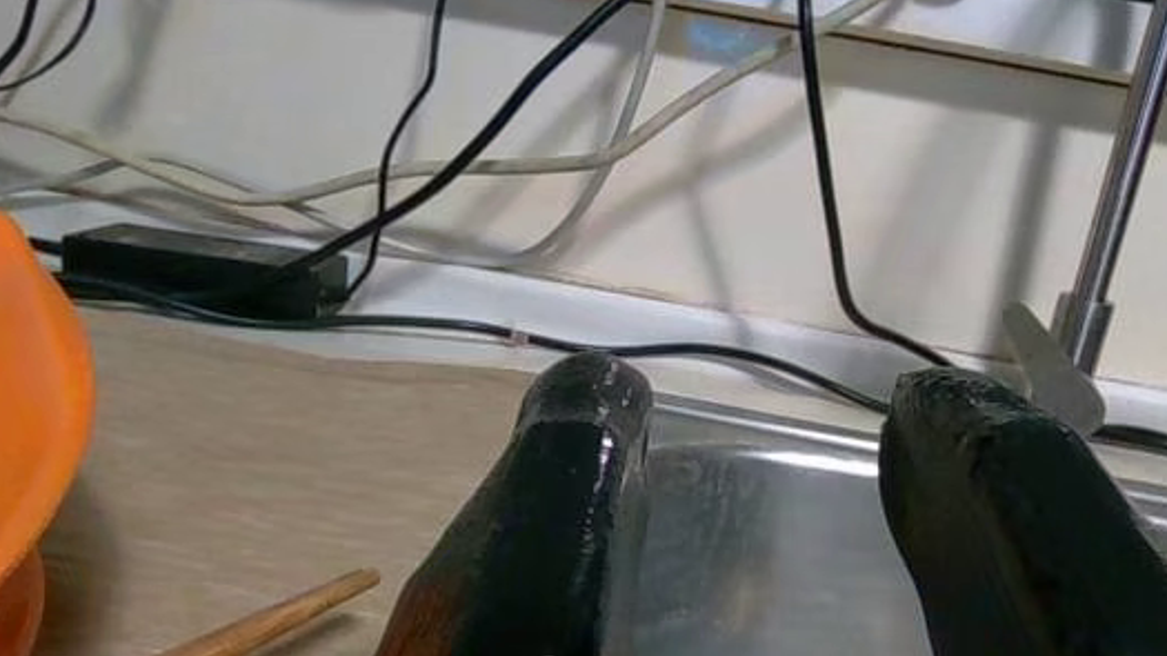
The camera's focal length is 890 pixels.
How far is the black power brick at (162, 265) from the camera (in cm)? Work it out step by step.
Physical size ≈ 14.1 cm
Endpoints: (63, 250), (342, 293)
Apparent size = sqrt((342 - 63)^2 + (293 - 250)^2) = 282 px
Distance from the camera = focal length * physical size / apparent size = 890 * 14.1 / 282 = 44.5 cm
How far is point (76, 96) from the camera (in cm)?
51.7
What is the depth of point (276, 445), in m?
0.32
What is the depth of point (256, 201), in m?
0.50
